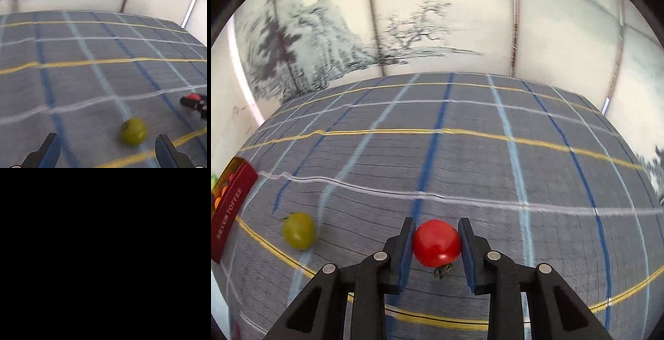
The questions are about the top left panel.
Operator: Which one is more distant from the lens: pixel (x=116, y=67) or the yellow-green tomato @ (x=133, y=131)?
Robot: Pixel (x=116, y=67)
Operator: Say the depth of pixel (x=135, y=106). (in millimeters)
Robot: 279mm
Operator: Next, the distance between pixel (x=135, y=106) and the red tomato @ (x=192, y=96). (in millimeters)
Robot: 112mm
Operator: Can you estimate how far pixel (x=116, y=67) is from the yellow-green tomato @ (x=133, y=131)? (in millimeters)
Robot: 171mm
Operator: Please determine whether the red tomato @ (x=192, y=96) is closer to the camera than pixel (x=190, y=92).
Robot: Yes
